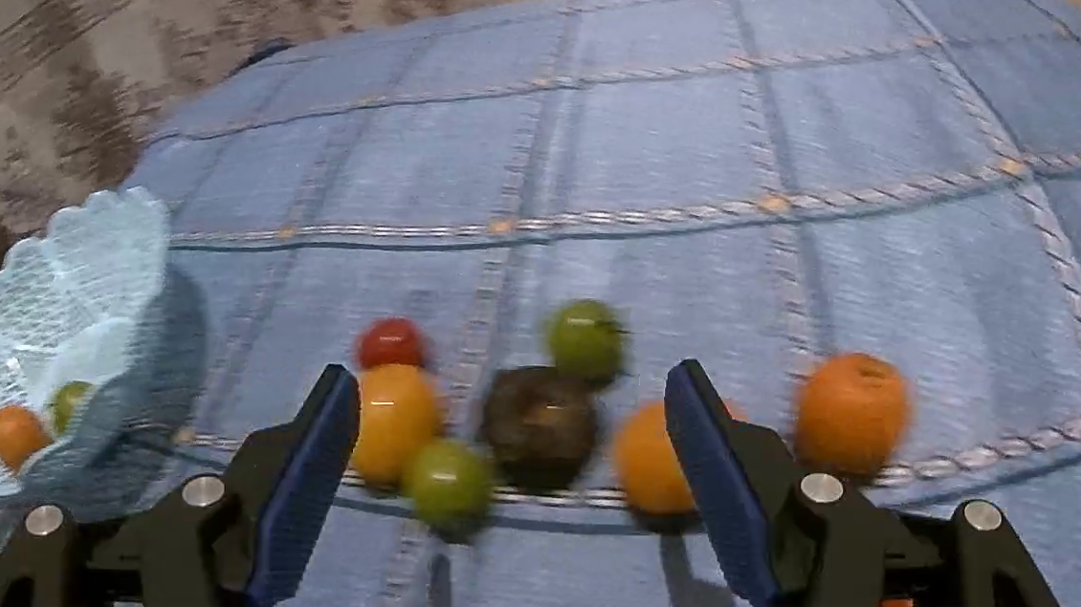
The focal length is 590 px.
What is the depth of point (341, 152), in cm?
36.1
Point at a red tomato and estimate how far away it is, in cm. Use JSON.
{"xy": [392, 342], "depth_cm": 21.8}
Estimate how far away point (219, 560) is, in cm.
6.2
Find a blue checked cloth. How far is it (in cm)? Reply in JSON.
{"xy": [935, 174], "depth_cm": 22.2}
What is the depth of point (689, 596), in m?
0.142
